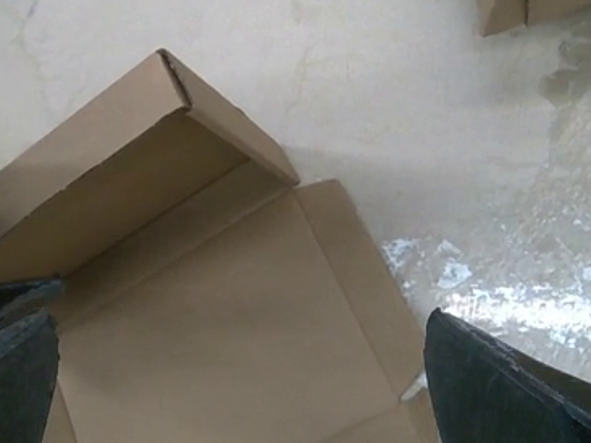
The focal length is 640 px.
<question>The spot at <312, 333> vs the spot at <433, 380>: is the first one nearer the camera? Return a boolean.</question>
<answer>false</answer>
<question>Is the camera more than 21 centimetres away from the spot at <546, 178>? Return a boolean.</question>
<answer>true</answer>
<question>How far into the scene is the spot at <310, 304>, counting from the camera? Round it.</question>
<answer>roughly 34 centimetres</answer>
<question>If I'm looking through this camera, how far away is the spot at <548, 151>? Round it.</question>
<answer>roughly 32 centimetres</answer>
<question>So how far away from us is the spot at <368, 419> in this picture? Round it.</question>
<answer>roughly 32 centimetres</answer>
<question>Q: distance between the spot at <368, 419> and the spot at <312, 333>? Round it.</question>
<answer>roughly 5 centimetres</answer>
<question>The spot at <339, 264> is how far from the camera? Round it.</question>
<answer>roughly 34 centimetres</answer>
